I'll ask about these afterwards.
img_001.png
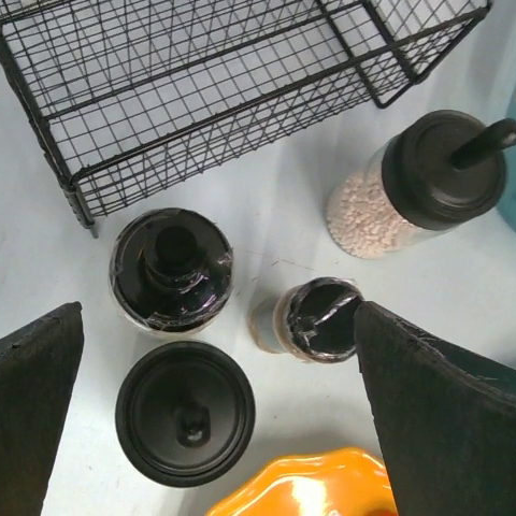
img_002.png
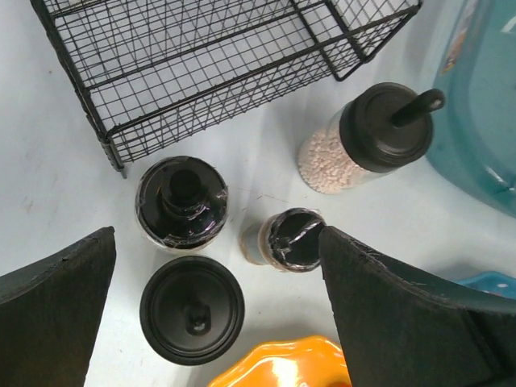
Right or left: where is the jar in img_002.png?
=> Right.
